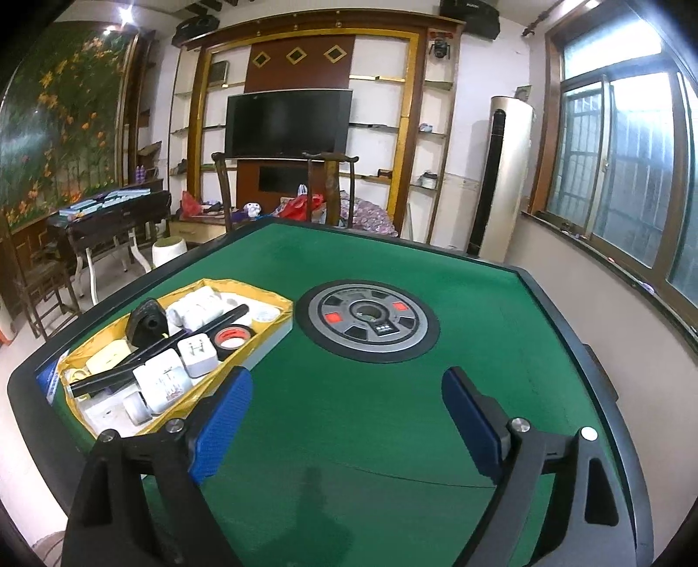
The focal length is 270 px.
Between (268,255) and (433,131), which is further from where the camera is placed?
(433,131)

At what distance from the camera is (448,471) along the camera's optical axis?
0.667ft

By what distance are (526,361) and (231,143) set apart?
281.7cm

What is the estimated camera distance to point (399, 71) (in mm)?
1708

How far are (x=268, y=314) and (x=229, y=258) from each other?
1.000ft

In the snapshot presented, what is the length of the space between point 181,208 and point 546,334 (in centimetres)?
314.8

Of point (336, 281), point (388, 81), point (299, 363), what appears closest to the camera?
point (299, 363)

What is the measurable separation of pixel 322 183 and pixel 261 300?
7.037ft

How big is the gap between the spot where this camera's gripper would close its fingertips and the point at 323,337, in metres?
0.246

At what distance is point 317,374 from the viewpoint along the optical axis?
12.21 inches

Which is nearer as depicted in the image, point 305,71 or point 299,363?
point 299,363

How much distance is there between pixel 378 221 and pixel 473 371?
6.264ft

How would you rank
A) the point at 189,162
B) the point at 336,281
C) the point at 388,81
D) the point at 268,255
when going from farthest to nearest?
1. the point at 189,162
2. the point at 388,81
3. the point at 268,255
4. the point at 336,281

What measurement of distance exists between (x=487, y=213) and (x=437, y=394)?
1866 mm

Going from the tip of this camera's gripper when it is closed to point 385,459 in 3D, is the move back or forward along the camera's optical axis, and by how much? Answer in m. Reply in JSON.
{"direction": "forward", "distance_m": 0.088}

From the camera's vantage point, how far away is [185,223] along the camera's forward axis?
2304mm

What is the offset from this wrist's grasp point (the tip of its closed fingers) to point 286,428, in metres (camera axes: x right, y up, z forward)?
(-0.061, -0.097, 0.108)

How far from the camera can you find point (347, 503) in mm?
175

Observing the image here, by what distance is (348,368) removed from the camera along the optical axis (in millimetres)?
323

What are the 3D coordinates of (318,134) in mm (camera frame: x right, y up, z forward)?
(-253, 1380, 2025)

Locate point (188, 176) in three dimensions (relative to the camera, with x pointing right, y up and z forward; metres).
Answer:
(-1.802, 1.325, 2.440)

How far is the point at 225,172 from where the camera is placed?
134.9cm

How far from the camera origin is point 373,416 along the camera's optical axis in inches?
10.36

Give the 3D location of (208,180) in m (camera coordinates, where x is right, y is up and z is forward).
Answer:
(-1.567, 1.279, 2.538)

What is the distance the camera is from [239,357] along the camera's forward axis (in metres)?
0.259

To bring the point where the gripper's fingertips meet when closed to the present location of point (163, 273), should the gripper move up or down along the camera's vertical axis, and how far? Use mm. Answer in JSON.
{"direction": "up", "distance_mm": 80}

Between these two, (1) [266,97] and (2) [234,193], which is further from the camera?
(2) [234,193]
